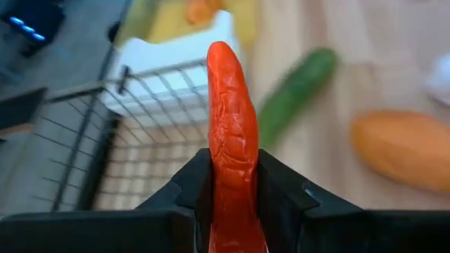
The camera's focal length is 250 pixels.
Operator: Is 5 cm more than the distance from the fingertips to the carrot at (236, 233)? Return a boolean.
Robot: true
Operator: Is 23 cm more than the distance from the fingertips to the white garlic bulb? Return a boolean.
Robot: false
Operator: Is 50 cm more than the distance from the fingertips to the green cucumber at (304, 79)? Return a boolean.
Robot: true
